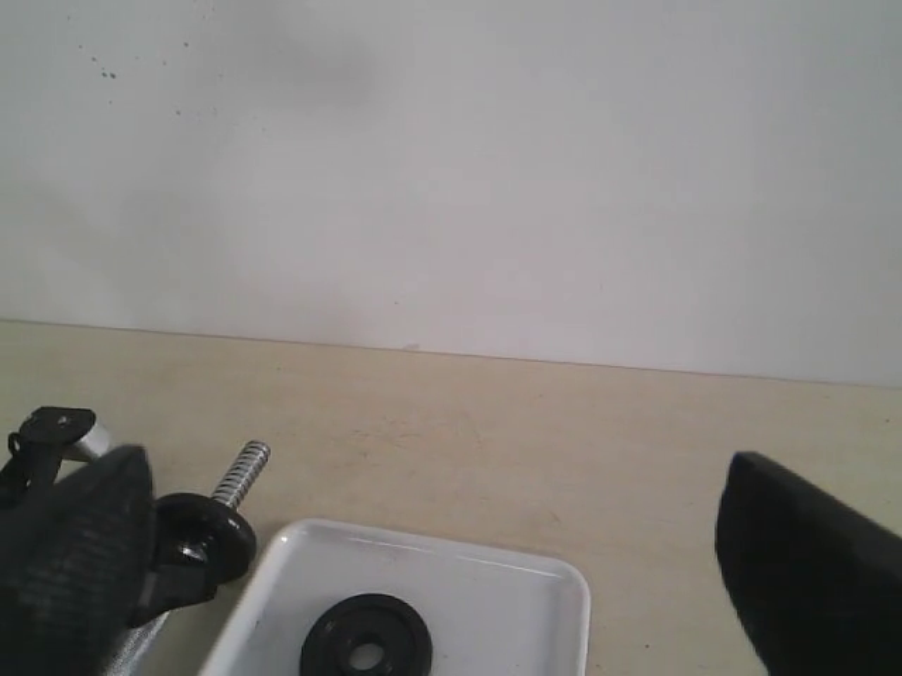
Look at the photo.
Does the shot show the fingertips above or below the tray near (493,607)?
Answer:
above
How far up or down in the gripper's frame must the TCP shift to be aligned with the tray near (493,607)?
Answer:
down by 32.2 cm
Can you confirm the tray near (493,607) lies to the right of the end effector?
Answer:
yes
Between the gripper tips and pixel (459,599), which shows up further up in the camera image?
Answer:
the gripper tips
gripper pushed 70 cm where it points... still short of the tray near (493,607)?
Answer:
no
